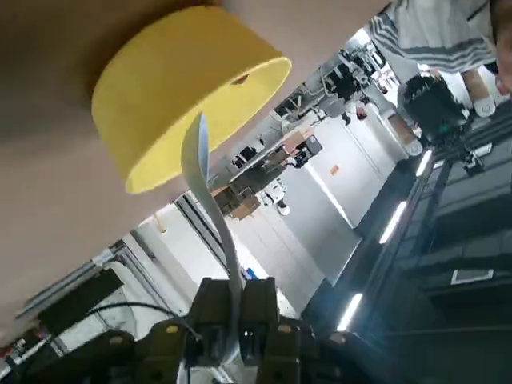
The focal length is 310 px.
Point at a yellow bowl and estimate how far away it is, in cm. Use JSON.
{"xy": [196, 62], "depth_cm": 12.9}
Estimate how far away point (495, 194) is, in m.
4.86
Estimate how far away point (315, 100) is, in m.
5.42
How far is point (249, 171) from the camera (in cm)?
288.9
